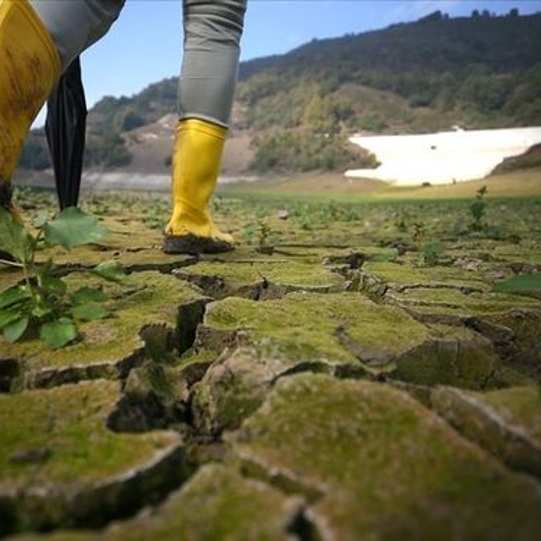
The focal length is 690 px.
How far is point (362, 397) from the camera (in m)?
0.663
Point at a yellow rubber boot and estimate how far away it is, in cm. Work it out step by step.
Position in the image: (195, 189)
Endpoints: (192, 253), (198, 120)
Apparent size = √((198 − 192)² + (253 − 120)²) = 133 px
Physical size ≈ 27.6 cm
Depth = focal length × physical size / apparent size = 690 × 27.6 / 133 = 143.2 cm
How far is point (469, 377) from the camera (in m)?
0.833
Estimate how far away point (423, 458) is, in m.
0.578
